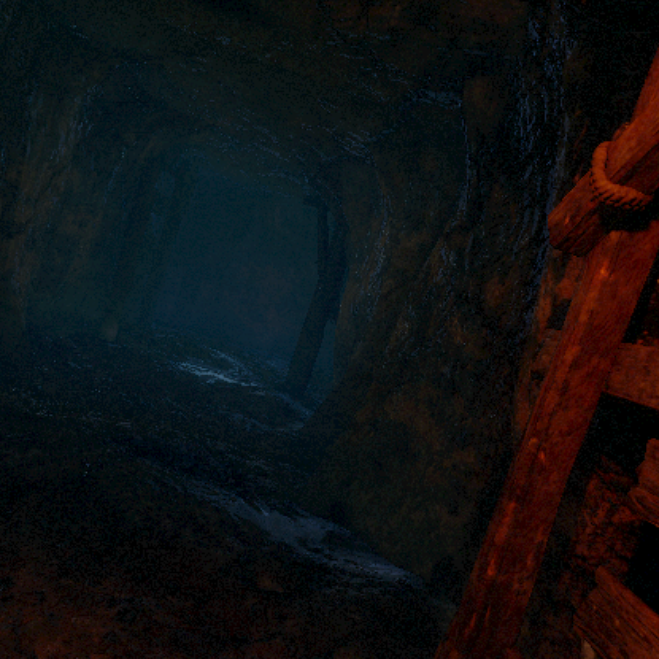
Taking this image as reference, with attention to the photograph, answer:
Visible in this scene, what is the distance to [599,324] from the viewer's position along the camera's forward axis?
202 cm

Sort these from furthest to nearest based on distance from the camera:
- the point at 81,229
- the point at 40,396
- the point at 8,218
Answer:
the point at 81,229
the point at 8,218
the point at 40,396

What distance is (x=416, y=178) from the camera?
7095mm

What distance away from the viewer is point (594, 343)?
2.03m

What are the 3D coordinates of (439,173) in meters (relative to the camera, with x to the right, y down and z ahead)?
(1.39, -1.97, 6.72)

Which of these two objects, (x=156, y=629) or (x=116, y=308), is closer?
(x=156, y=629)

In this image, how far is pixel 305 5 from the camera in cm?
435

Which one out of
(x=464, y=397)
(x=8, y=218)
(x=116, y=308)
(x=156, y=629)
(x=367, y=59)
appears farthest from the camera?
(x=116, y=308)

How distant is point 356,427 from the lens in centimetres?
571

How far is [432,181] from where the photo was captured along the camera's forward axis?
22.4 ft

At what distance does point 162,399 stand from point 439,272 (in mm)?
4460

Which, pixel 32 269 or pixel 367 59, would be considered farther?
pixel 32 269

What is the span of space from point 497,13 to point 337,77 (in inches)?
81.6

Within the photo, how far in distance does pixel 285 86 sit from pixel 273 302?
9.71m

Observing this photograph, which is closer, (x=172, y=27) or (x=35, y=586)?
(x=35, y=586)

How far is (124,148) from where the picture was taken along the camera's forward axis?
9040 millimetres

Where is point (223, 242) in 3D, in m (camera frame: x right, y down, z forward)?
(-3.26, -2.60, 15.53)

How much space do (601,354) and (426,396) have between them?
9.95 feet

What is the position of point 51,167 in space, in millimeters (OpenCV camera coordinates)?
(-3988, -2295, 7295)

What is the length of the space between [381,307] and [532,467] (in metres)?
4.98

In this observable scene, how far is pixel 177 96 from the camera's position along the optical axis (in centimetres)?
822

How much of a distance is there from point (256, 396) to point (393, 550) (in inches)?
195

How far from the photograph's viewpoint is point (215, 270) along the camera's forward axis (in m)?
15.6
